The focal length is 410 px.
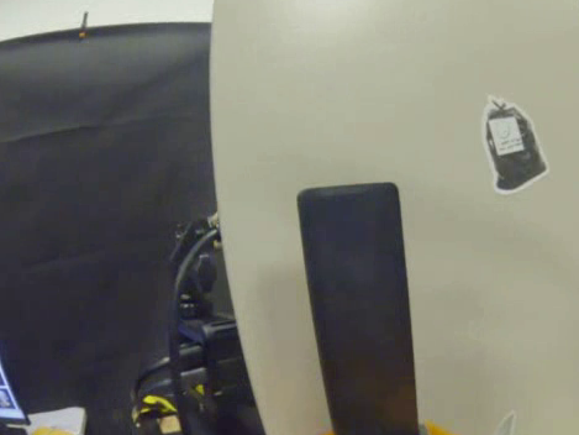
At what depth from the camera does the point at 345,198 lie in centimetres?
10.9

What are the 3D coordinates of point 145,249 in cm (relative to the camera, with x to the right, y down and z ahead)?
(-23.3, 4.8, 60.3)

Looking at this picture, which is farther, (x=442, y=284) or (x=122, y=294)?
(x=122, y=294)

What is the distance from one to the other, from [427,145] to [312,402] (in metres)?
0.11

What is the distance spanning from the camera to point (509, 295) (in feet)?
0.43

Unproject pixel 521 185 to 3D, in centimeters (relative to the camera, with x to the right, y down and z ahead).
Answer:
(8.9, -1.7, 13.5)

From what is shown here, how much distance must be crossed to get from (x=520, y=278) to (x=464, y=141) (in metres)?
0.07

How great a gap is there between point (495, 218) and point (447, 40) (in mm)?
85

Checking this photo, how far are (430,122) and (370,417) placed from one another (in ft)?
0.38

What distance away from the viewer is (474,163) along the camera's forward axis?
134 mm

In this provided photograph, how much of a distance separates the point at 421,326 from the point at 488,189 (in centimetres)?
6.4

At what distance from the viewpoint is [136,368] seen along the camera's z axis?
575 mm

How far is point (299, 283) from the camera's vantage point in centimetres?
12.4

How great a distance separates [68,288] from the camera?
20.49 inches

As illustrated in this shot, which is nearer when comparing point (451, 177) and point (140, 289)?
point (451, 177)

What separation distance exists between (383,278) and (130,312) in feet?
1.90

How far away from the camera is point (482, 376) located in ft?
0.42

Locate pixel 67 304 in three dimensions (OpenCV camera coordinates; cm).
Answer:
(-34.0, 12.6, 51.2)

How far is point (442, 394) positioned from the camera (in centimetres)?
12.7

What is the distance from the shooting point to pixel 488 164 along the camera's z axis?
0.13 m
